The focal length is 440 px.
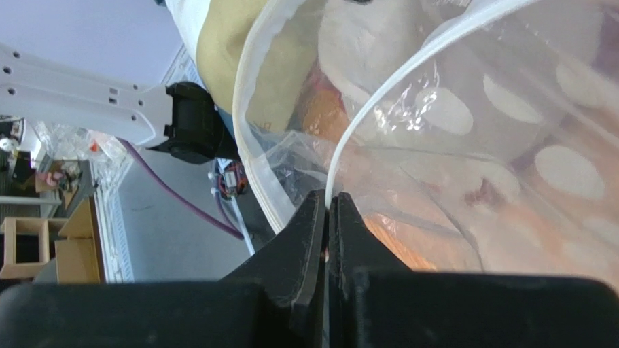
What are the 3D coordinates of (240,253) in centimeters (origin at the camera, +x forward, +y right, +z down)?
(61.6, -9.4, 10.9)

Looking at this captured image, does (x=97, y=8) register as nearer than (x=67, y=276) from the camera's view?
Yes

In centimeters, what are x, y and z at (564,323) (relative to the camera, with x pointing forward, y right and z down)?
(3.2, 1.9, 1.1)

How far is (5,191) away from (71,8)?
4.464 meters

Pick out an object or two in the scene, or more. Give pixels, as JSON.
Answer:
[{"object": "zipper", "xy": [420, 57]}]

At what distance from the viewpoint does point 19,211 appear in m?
4.450

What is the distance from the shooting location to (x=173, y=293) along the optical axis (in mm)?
35

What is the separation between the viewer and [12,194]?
440.0 cm

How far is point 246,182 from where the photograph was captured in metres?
0.630

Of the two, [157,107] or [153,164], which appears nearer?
[157,107]

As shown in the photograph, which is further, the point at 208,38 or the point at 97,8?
the point at 97,8

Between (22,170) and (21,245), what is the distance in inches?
30.35

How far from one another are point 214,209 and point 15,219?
4.512m

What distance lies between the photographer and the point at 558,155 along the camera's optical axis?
0.318 metres

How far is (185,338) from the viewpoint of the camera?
1.28 inches

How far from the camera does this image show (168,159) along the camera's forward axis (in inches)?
31.96

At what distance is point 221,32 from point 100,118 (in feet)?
0.507

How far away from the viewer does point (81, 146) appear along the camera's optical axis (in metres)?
1.012
